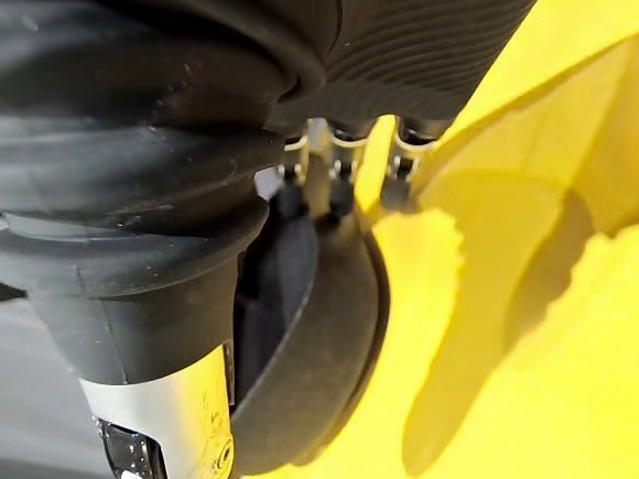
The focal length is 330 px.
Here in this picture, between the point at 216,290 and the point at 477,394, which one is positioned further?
the point at 477,394

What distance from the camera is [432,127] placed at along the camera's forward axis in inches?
4.67

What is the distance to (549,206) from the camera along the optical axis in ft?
0.54

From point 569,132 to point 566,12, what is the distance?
66mm

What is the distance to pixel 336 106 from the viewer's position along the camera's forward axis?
9.7cm

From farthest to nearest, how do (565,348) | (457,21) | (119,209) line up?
(565,348)
(457,21)
(119,209)

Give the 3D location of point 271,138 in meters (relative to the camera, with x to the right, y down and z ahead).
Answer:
(-0.010, -0.021, 0.070)

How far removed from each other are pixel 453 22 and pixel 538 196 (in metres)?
0.13

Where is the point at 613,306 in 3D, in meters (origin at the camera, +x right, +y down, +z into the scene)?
(0.119, 0.027, 0.141)

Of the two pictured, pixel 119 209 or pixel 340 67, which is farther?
pixel 340 67

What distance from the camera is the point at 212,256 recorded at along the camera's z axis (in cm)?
6.3

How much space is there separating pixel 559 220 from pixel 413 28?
0.13 meters

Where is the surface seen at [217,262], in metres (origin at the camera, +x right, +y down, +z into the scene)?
(-0.020, 0.005, 0.065)

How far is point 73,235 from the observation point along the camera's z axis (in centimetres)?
5.3

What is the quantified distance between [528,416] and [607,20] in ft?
0.61

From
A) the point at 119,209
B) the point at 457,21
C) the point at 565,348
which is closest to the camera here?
the point at 119,209

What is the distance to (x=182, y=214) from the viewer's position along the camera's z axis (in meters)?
0.06

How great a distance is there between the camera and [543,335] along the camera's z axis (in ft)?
0.51

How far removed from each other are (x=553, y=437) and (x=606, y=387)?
3.0 cm

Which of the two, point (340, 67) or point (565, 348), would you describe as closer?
point (340, 67)

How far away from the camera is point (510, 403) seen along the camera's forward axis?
0.510ft

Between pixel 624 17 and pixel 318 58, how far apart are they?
0.18 meters

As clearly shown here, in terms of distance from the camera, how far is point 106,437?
3.01 inches
